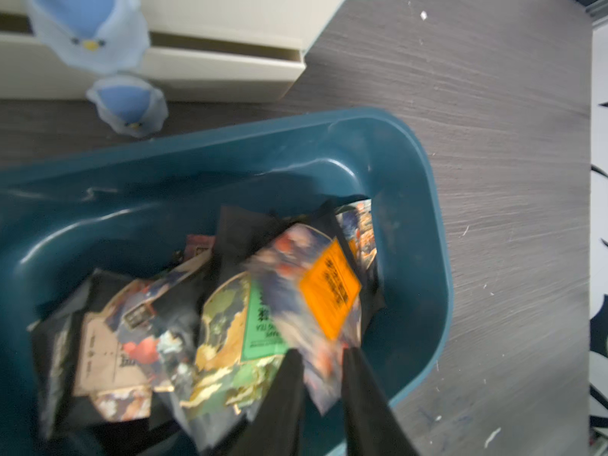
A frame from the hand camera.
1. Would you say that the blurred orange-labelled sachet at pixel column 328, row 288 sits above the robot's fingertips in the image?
Yes.
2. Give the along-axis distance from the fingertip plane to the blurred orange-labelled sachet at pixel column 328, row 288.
The blurred orange-labelled sachet at pixel column 328, row 288: 4.6 centimetres.
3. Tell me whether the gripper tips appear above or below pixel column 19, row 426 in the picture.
In the picture, the gripper tips are above pixel column 19, row 426.
